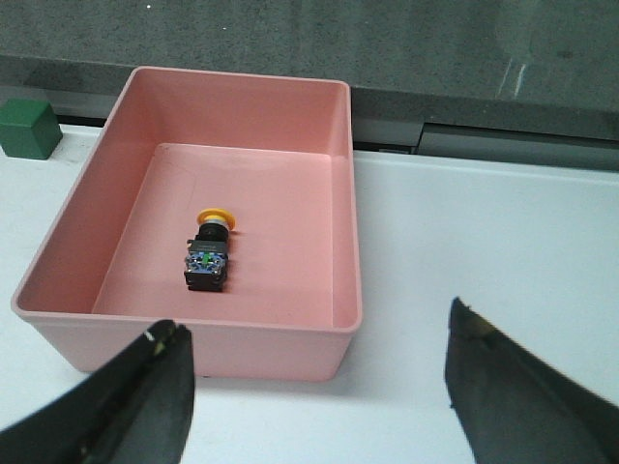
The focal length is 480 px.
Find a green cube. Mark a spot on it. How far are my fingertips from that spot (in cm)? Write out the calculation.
Where the fingertips would meet: at (318, 351), depth ~ 11.7 cm
Green cube: at (31, 134), depth ~ 53.6 cm
Ahead = object depth - fingertip depth = 53.6 - 11.7 = 41.9 cm
Right of the fingertips ~ -31.0 cm
Down from the fingertips ~ -12.8 cm
Distance = sqrt(ahead**2 + right**2 + down**2) = sqrt(41.9**2 + (-31.0)**2 + (-12.8)**2) = 53.7 cm
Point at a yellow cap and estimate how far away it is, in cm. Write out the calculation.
Location: (211, 213)
Edges: (199, 214), (234, 220)
Size in the image = sqrt((234 - 199)**2 + (220 - 214)**2) = 36 px
Physical size ~ 3.5 cm
Depth = focal length * physical size / size in the image = 480 * 3.5 / 36 = 46.7 cm
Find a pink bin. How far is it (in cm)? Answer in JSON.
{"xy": [256, 147], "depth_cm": 59.5}
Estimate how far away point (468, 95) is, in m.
0.551
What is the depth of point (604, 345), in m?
0.444
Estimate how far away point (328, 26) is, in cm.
64.4
